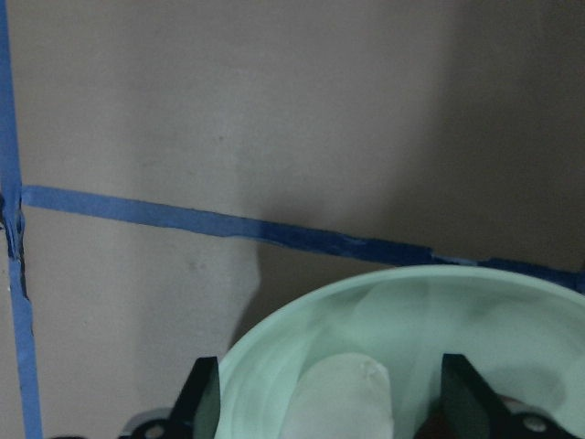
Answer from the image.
Which horizontal and vertical shift centers the end effector on the pale green plate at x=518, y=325, in centimeters?
Answer:
right: 7.5 cm and up: 1.6 cm
What is the depth value of the pale green plate, in centimeters?
Answer:
16.5 cm
